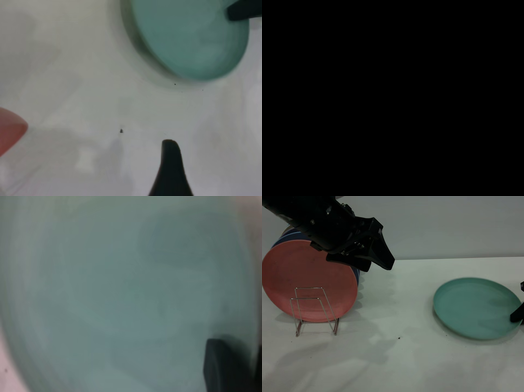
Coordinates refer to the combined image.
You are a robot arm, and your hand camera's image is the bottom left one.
between the spot at pixel <197, 339> and the spot at pixel <236, 377> which is further from camera -> the spot at pixel <197, 339>
Report the depth value at the spot at pixel <252, 342>. No need to be exact. -> about 5 inches
What's the z-distance of the spot at pixel <237, 346> from the camera? No need to be exact. -> about 5 inches
